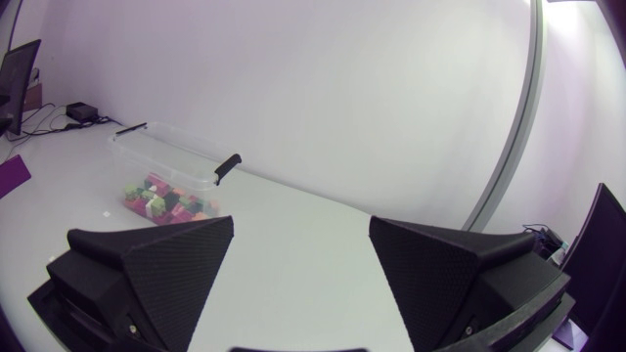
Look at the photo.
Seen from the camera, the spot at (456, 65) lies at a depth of 23.1 in.
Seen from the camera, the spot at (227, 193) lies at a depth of 25.0 in.
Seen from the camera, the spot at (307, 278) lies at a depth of 17.1 in.
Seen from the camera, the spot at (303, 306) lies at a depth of 14.2 in.
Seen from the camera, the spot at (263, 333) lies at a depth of 11.2 in.
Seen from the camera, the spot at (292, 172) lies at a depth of 31.1 in.
